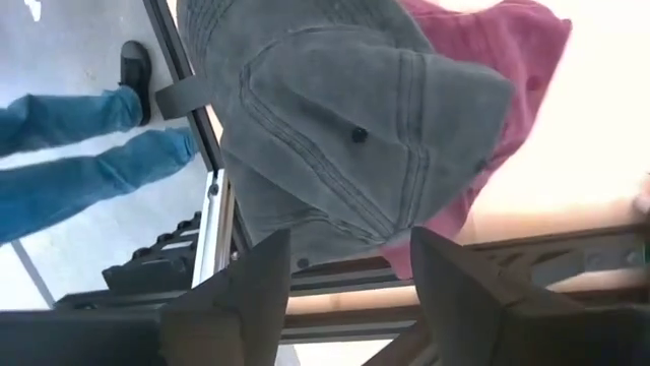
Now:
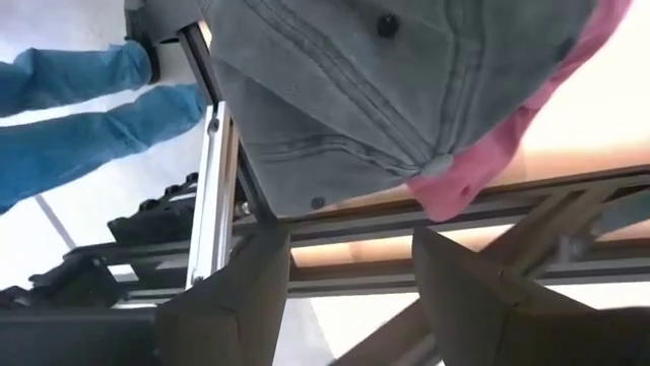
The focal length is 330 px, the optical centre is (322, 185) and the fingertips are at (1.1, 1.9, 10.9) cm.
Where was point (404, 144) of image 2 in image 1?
[373, 222]
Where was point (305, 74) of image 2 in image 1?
[296, 168]
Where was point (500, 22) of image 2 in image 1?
[438, 140]
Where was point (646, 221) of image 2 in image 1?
[566, 280]
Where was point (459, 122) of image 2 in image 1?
[414, 206]
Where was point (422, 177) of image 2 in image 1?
[388, 246]
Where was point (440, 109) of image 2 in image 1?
[400, 196]
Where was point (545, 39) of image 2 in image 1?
[468, 156]
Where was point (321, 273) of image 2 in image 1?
[305, 321]
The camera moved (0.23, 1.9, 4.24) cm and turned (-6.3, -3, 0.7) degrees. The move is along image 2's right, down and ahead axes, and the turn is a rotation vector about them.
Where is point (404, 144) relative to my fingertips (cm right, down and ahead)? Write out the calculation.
Match in image 1: (373, 222)
Lens distortion: small
Corrected for the turn = (373, 222) rotated by (6.3, 3, -0.7) degrees = (391, 185)
Shift in y = 185 - 144 = 41 px
Pixels from centre = 185 - 185 = 0 px
Depth = (focal length × move down - pixels from centre × move ahead) / shift = (330 × 1.9 - 0 × 4.24) / 41 = (627 - 0) / 41 = 627 / 41 = 15.3 cm
Right of the camera = (x - centre x) × depth / focal length = (404 - 322) × 15.3 / 330 = 3.8 cm
Down from the camera = (y - centre y) × depth / focal length = (144 - 185) × 15.3 / 330 = -1.9 cm
From the fingertips = (right, down, depth) - fingertips = (3.8, -1.9, 15.3) - (1.1, 1.9, 10.9) = (2.7, -3.8, 4.4) cm
Is that point where the fingertips would close? no
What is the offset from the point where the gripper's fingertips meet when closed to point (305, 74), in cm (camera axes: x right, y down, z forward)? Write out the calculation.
Match in image 1: (296, 168)
Lens distortion: small
Corrected for the turn = (296, 168) rotated by (6.3, 3, -0.7) degrees = (313, 132)
Shift in y = 132 - 74 = 58 px
Pixels from centre = 132 - 185 = -53 px
Depth = (focal length × move down - pixels from centre × move ahead) / shift = (330 × 1.9 - (-53) × 4.24) / 58 = (627 - (-224.72)) / 58 = 851.72 / 58 = 14.7 cm
Right of the camera = (x - centre x) × depth / focal length = (305 - 322) × 14.7 / 330 = -0.8 cm
Down from the camera = (y - centre y) × depth / focal length = (74 - 185) × 14.7 / 330 = -4.9 cm
From the fingertips = (right, down, depth) - fingertips = (-0.8, -4.9, 14.7) - (1.1, 1.9, 10.9) = (-1.9, -6.8, 3.8) cm
Is that point where the fingertips would close? no
